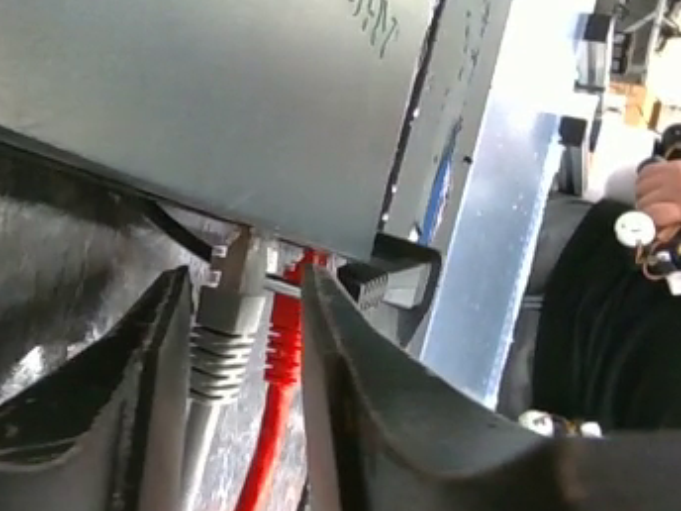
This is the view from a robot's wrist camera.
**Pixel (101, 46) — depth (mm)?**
73 millimeters

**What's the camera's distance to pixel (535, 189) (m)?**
0.730 meters

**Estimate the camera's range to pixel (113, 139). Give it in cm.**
7.9 centimeters

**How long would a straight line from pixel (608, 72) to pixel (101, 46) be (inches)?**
38.3 inches

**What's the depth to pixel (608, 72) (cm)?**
95.9 centimeters

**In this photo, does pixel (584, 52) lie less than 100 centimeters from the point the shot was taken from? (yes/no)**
yes

